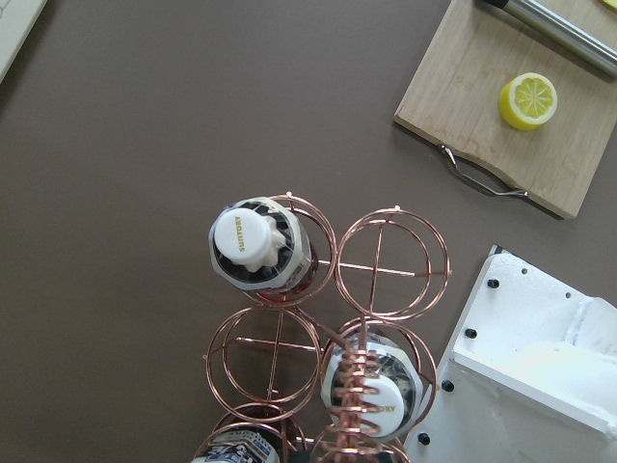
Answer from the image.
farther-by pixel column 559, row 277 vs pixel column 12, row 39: 2.7 inches
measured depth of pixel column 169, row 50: 18.5 inches
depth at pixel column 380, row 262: 19.1 inches
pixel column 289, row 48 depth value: 19.3 inches
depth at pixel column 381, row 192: 19.4 inches
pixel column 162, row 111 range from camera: 18.3 inches
